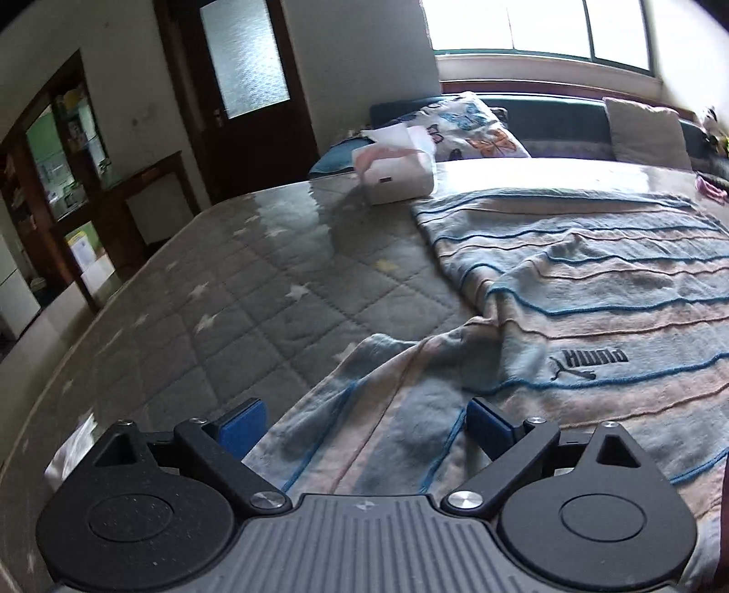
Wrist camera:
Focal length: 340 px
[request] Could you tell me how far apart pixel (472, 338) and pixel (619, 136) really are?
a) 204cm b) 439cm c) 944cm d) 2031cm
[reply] a)
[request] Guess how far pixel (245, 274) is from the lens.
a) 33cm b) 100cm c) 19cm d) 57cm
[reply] a)
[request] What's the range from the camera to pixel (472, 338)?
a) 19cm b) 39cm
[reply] a)
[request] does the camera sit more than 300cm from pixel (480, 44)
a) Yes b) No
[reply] b)
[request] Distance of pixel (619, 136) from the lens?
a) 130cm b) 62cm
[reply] a)
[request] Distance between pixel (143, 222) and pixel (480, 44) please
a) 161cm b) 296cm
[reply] b)
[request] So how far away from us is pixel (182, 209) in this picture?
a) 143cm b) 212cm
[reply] b)
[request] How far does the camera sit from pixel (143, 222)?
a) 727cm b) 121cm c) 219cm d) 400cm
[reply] c)
